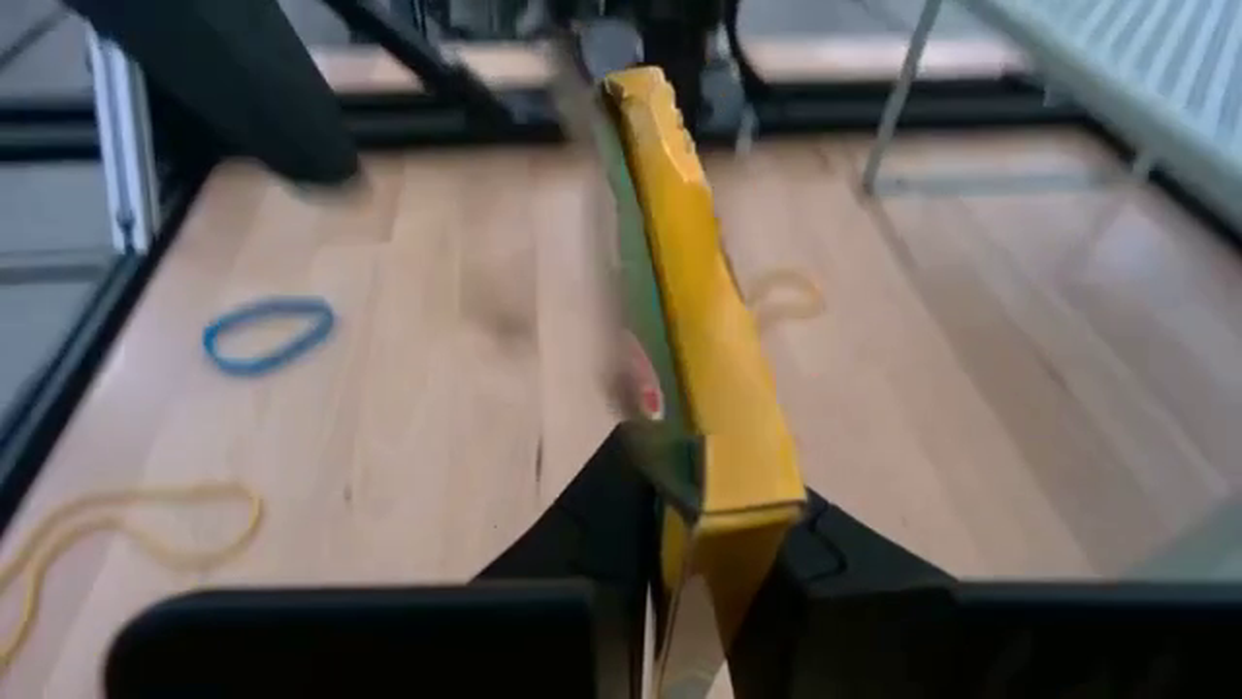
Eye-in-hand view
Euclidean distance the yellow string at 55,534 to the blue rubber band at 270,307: 14.9 cm
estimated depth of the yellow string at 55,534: 27.2 cm
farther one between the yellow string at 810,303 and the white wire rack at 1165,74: the yellow string
